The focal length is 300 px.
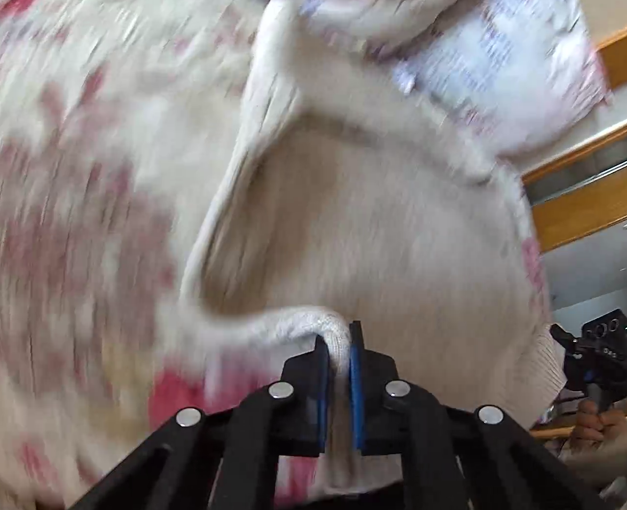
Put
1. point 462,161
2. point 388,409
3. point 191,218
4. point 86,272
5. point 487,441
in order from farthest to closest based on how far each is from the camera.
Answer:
point 462,161
point 191,218
point 86,272
point 388,409
point 487,441

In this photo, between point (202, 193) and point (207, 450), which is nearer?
point (207, 450)

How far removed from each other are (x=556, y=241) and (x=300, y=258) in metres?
2.113

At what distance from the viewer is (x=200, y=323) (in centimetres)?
15.0

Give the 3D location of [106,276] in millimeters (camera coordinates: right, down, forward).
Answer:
(-120, 11, 144)

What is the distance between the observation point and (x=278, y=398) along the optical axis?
7.7 centimetres

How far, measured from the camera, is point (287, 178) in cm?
21.4

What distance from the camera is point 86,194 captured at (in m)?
0.148

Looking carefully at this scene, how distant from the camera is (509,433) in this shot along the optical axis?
5.6 centimetres

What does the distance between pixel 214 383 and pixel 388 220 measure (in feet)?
0.629

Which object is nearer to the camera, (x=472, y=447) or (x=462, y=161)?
(x=472, y=447)

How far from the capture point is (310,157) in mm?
236

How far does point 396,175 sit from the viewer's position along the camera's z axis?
28.5 cm

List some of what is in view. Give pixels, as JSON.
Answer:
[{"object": "floral bedspread", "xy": [57, 192]}]

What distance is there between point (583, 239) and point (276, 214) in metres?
2.129

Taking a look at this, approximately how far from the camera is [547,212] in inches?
63.56

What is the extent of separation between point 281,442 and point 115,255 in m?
0.145

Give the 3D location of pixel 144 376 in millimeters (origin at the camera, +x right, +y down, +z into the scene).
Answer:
(-93, 64, 135)
